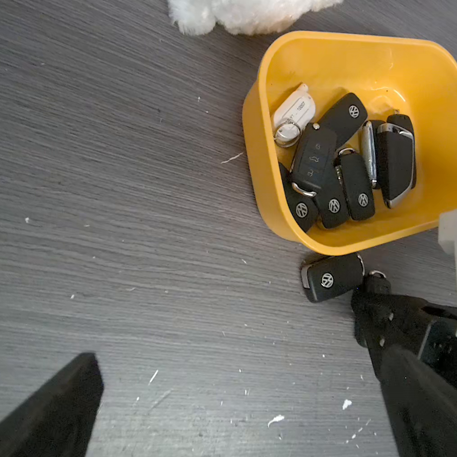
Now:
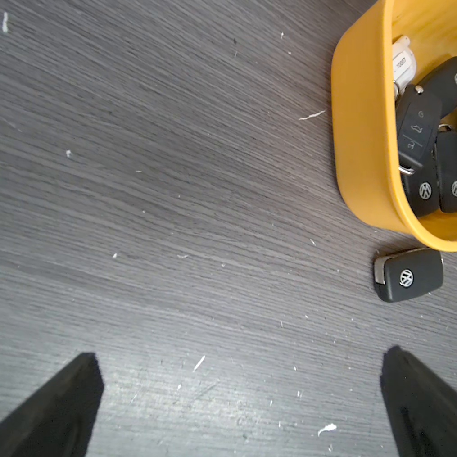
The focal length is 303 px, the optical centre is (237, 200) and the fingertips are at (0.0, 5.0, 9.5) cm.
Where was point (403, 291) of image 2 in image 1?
[325, 292]
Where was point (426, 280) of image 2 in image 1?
[346, 279]
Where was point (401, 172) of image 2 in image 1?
[298, 199]
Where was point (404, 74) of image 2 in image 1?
[304, 114]
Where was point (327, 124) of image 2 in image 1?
[245, 163]
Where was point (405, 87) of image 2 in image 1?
[305, 125]
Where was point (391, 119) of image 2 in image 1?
[275, 165]
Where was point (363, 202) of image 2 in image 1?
[276, 225]
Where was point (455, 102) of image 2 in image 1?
[353, 129]
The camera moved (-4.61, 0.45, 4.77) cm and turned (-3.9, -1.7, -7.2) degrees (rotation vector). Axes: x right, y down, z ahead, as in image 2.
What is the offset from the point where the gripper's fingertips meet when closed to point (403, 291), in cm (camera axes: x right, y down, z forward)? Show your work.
Match in image 1: (325, 292)
Lens distortion: small
Without the rotation = (325, 292) rotated by (3.9, 1.7, 7.2) degrees = (322, 281)
Shift in x = 322 - 403 = -81 px
Pixels from centre = 322 - 237 = 85 px
Depth = (focal length · move right - pixels from centre · move ahead) / shift = (303 · (-4.61) - 85 · 4.77) / (-81) = (-1396.83 - 405.45) / (-81) = -1802.28 / (-81) = 22.3 cm
Right of the camera ≈ 12.3 cm
Down from the camera ≈ 6.2 cm
From the fingertips = (right, down, depth) - fingertips = (12.3, 6.2, 22.3) - (0.0, 5.0, 9.5) = (12.3, 1.2, 12.8) cm
Between the fingers? no
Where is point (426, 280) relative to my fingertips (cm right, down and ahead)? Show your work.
Match in image 1: (346, 279)
Lens distortion: small
Without the rotation = (346, 279) rotated by (3.9, 1.7, 7.2) degrees = (345, 272)
Shift in x = 345 - 426 = -81 px
Pixels from centre = 345 - 237 = 108 px
Depth = (focal length · move right - pixels from centre · move ahead) / shift = (303 · (-4.61) - 108 · 4.77) / (-81) = (-1396.83 - 515.16) / (-81) = -1911.99 / (-81) = 23.6 cm
Right of the camera ≈ 14.7 cm
Down from the camera ≈ 5.9 cm
From the fingertips = (right, down, depth) - fingertips = (14.7, 5.9, 23.6) - (0.0, 5.0, 9.5) = (14.7, 0.9, 14.1) cm
Between the fingers? no
